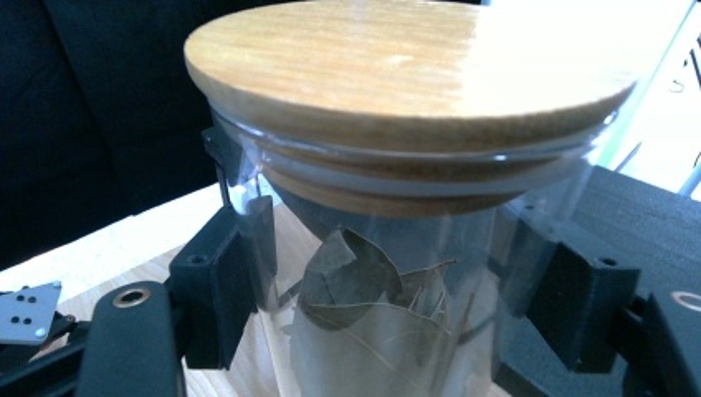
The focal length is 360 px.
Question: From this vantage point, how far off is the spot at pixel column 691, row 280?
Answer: About 7.0 inches.

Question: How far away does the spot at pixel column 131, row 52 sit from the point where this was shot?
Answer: Depth: 38.5 inches.

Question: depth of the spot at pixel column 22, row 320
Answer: 10.1 inches from the camera.

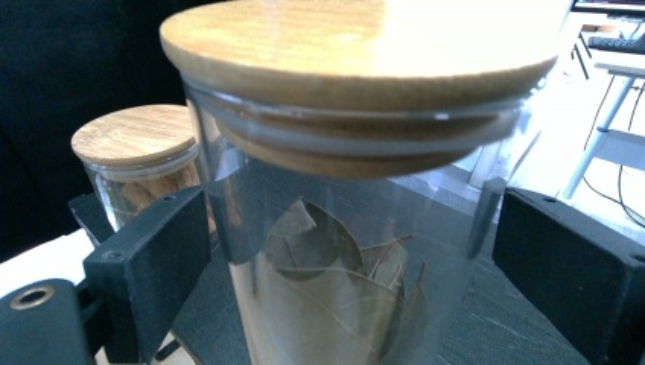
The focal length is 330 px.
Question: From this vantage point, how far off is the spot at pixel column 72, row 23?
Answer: About 35.1 inches.

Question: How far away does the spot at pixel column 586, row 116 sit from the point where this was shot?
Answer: Depth: 93.3 inches.

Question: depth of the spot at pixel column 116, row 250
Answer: 2.5 inches from the camera.

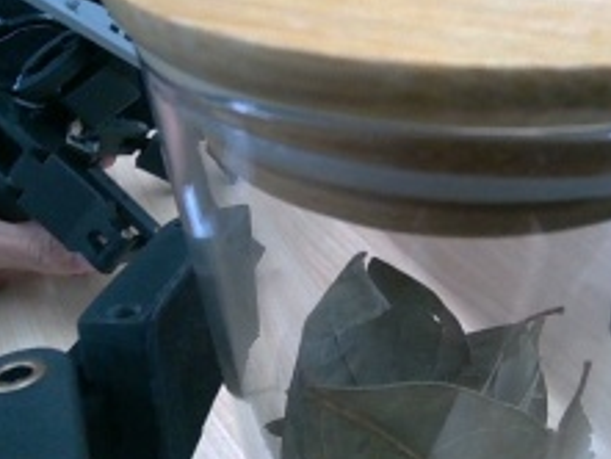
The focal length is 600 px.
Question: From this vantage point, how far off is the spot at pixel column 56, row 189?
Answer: About 10.8 inches.

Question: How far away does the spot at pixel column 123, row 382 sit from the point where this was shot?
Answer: Depth: 3.0 inches.

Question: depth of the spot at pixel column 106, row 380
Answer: 3.0 inches from the camera.

